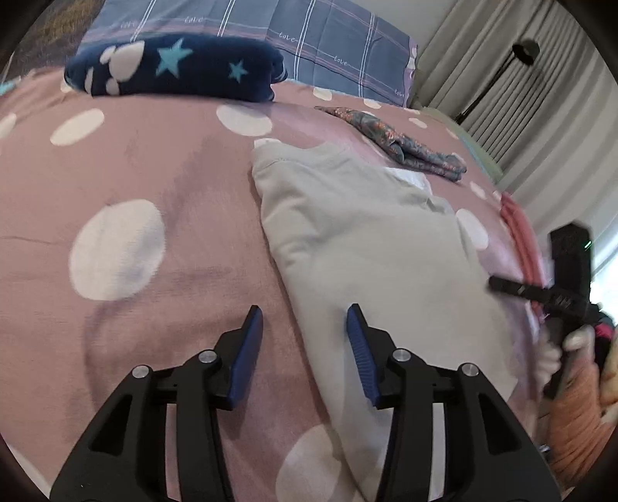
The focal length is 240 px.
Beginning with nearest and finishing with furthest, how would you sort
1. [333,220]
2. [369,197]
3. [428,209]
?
1. [333,220]
2. [369,197]
3. [428,209]

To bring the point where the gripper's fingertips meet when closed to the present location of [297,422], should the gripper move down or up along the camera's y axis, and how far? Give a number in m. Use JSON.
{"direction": "down", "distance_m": 0.048}

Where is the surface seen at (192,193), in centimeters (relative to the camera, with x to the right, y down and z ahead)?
(-7.9, -4.1, 15.0)

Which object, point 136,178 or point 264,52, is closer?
point 136,178

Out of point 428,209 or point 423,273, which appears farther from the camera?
point 428,209

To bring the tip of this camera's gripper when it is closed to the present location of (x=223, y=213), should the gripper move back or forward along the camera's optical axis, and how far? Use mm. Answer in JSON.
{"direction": "forward", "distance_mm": 21}

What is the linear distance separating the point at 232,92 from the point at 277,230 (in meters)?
0.216

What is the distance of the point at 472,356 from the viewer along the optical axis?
142 mm

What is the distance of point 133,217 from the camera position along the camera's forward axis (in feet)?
0.393

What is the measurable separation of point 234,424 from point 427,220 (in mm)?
229

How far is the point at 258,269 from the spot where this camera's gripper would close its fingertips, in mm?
38

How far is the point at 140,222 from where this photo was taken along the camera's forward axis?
0.396 ft

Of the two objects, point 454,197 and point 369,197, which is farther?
point 454,197

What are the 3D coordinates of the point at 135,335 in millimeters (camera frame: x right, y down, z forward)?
(-81, 40, 87)

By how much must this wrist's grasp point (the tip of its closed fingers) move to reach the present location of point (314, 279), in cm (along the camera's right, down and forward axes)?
(0.5, -1.9, 0.3)

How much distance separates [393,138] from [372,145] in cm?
3.6

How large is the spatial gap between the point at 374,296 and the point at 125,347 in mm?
141

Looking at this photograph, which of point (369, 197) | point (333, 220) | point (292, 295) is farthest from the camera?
point (369, 197)

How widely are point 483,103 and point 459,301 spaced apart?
134.2 centimetres

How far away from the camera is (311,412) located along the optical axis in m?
0.100

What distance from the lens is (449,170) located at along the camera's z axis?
1.171 ft

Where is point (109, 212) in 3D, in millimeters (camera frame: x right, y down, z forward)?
(-127, -25, 113)

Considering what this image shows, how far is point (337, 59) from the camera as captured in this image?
0.746m

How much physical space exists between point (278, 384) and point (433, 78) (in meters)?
1.690

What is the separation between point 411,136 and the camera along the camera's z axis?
23.33 inches

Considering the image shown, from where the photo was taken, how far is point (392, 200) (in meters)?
0.213

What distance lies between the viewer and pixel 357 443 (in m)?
0.086
